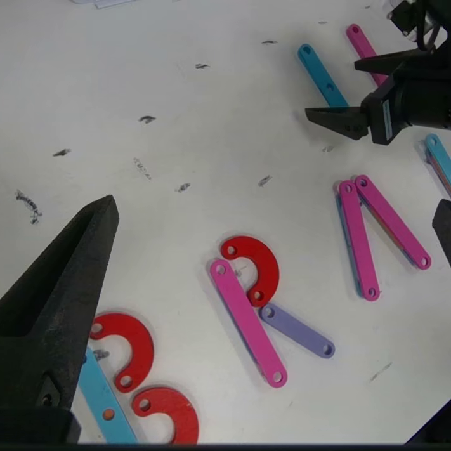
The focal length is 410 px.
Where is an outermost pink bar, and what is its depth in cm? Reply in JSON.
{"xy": [379, 205], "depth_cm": 45.3}
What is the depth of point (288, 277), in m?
0.41
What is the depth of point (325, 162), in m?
0.46
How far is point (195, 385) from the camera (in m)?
0.36
